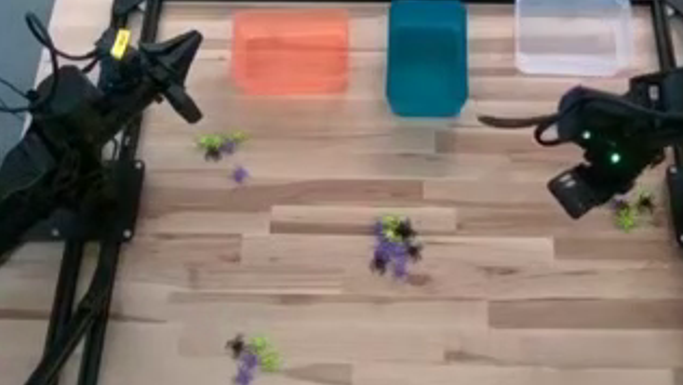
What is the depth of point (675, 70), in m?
0.732
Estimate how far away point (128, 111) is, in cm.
89.8
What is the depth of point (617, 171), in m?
0.835
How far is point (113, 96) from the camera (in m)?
0.887
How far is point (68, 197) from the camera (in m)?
0.913
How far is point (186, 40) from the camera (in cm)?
94.9
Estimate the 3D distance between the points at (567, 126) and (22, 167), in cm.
66.2
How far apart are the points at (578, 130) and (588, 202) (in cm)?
10.7
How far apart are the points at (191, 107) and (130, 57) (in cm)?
9.6
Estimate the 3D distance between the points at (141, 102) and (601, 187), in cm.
60.2
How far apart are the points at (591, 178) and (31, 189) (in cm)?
69.0
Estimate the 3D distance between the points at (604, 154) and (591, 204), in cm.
6.4
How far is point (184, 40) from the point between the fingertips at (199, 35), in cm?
2.3
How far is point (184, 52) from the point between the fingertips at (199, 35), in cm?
4.0
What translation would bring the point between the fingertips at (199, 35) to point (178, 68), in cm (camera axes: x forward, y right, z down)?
-1.9, -2.4, 4.6
